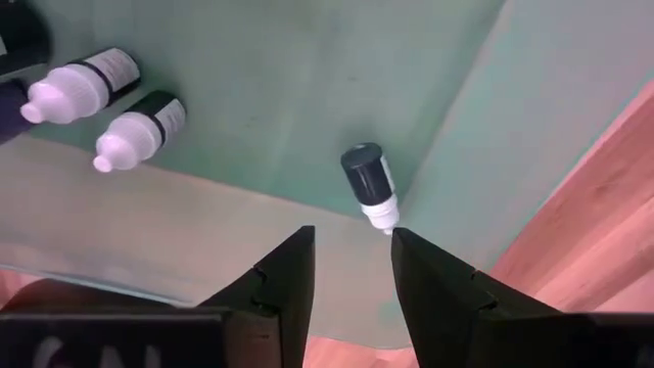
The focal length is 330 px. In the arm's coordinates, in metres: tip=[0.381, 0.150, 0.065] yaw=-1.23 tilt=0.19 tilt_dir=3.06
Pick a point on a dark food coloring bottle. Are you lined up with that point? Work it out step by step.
Dark food coloring bottle: pixel (364, 164)
Going straight down, the gripper lands at: (360, 185)
Offset right in the picture ≈ 0.001 m
Offset up in the picture ≈ 0.010 m
Picture right, in the arm's axes = (cos(yaw), sin(yaw)) = (cos(-1.23), sin(-1.23)) = (0.334, -0.942)
Picture up, in the arm's axes = (-sin(yaw), cos(yaw)) = (0.942, 0.334)
Move = offset right × picture right + offset up × picture up = 0.001 × (0.334, -0.942) + 0.010 × (0.942, 0.334) = (0.010, 0.002) m
New position = tip + move = (0.381, 0.150) + (0.010, 0.002) = (0.391, 0.152) m
Distance to move = √(0.010² + 0.002²) = 0.010 m
Lined up (within 0.02 m)? 0.010 < 0.02, so yes
